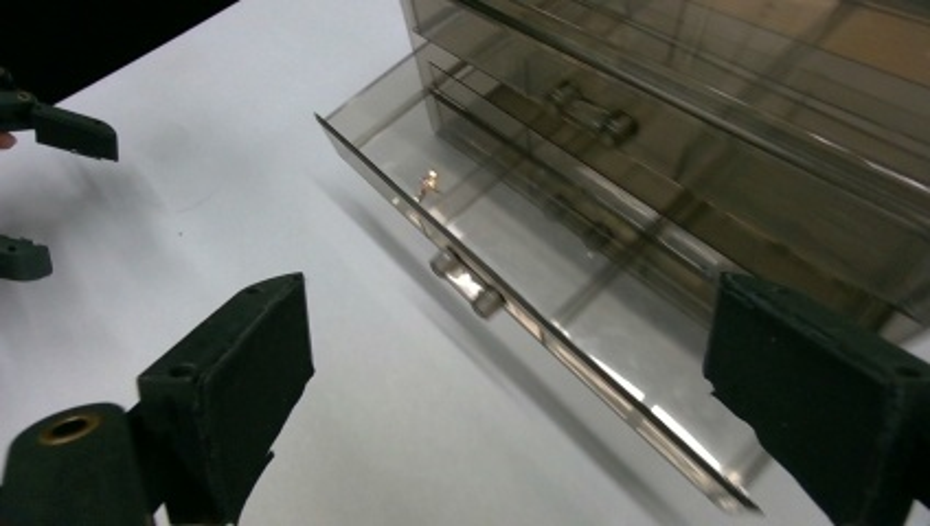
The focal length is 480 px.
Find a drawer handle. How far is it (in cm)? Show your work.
Location: (610, 126)
Edge pixels: (552, 92), (630, 136)
Span in pixels = sqrt((630 - 552)**2 + (136 - 92)**2) = 90 px
Real span ~ 3.3 cm
Distance = focal length * real span / span in pixels = 480 * 3.3 / 90 = 17.6 cm
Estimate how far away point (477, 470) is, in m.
0.20
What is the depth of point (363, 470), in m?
0.20
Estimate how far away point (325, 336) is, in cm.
23.9
